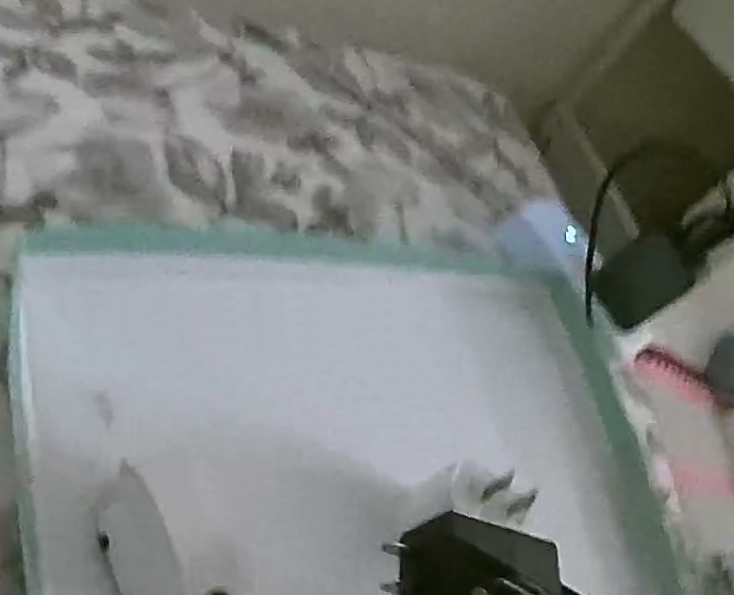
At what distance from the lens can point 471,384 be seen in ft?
1.071

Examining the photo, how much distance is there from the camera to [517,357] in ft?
1.170

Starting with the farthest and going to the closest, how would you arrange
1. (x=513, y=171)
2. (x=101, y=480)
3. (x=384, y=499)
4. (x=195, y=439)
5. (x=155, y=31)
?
1. (x=513, y=171)
2. (x=155, y=31)
3. (x=384, y=499)
4. (x=195, y=439)
5. (x=101, y=480)

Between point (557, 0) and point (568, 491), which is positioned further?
point (557, 0)

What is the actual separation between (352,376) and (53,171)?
173 mm

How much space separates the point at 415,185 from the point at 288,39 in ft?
0.517

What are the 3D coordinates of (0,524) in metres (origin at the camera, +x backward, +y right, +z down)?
(-0.184, -0.123, 0.072)

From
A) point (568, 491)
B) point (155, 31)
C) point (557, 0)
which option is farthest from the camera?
point (557, 0)

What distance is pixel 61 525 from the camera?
0.192m

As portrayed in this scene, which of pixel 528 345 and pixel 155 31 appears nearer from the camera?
pixel 528 345

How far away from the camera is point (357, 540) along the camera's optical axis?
0.244 meters

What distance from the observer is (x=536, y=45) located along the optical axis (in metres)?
0.591

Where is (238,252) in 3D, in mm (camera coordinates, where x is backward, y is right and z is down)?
(-282, -55, -20)

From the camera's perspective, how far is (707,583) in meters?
0.345

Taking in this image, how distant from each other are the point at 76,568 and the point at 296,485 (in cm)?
9.2

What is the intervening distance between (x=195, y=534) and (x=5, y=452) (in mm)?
87

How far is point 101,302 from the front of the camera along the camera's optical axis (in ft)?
0.828

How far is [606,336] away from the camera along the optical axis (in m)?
0.383

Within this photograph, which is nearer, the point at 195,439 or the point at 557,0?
the point at 195,439

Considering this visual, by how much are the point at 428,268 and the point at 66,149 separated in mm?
191

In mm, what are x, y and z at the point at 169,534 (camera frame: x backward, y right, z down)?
(-166, -54, 65)

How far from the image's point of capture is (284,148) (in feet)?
1.231

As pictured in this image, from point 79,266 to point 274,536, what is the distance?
13.4 cm
